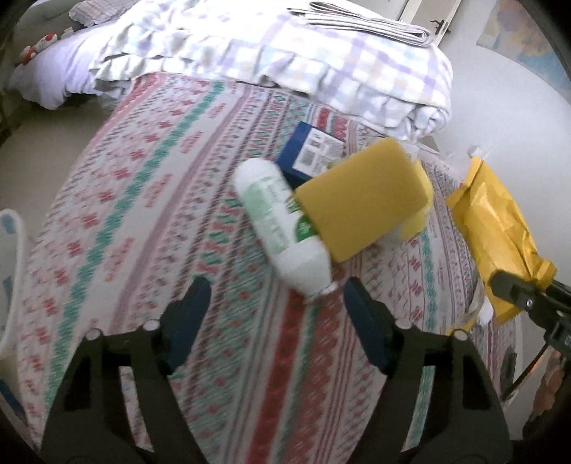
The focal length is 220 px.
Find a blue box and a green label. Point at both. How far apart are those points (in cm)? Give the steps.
Blue box: at (307, 150), depth ~ 20.5 cm
Green label: at (278, 218), depth ~ 14.4 cm
Difference across the image ~ 7.4 cm
Depth difference = 20.5 - 14.4 = 6.1 cm
Total distance = sqrt(difference across the image**2 + depth difference**2) = sqrt(7.4**2 + 6.1**2) = 9.6 cm
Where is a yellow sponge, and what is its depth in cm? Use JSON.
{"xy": [360, 200], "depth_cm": 13.6}
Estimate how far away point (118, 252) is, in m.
0.134
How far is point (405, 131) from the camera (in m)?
0.283
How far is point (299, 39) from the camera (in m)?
0.211
